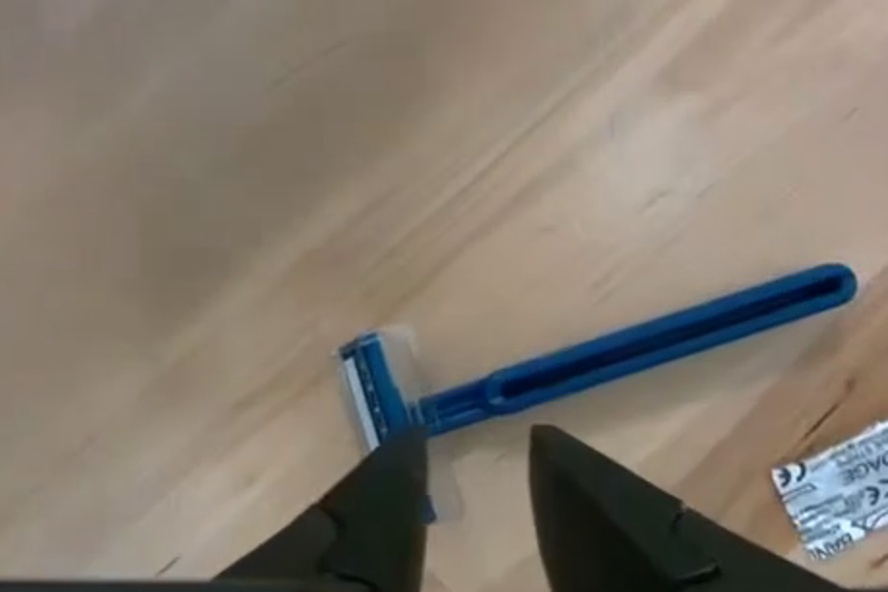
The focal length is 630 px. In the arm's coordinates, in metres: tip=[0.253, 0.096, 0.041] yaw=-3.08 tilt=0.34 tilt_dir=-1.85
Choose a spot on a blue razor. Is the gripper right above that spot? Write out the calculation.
Blue razor: pixel (611, 348)
Spot straight below the gripper: (448, 432)
Gap right in the image ≈ 0.037 m
Gap up in the image ≈ 0.019 m
Image right, in the arm's axes = (cos(yaw), sin(yaw)) = (cos(-3.08), sin(-3.08)) = (-0.998, -0.062)
Image up, in the arm's axes = (-sin(yaw), cos(yaw)) = (0.062, -0.998)
Move = gap right × image right + gap up × image up = 0.037 × (-0.998, -0.062) + 0.019 × (0.062, -0.998) = (-0.036, -0.021) m
Target = tip + move = (0.253, 0.096) + (-0.036, -0.021) = (0.217, 0.075) m
Distance to move = √((-0.036)² + (-0.021)²) = 0.042 m
Lined up (within 0.02 m)? 0.042 ≥ 0.02, so no
